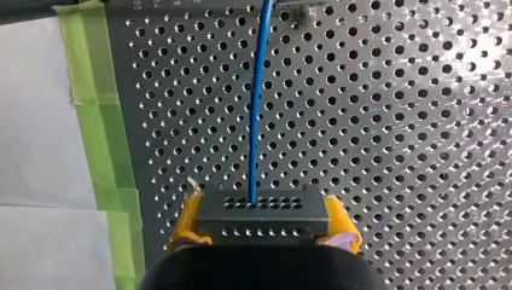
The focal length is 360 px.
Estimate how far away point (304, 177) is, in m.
0.367
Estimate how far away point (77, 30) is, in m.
0.364
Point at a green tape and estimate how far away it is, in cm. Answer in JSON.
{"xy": [82, 17], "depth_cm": 36.0}
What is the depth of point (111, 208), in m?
0.409
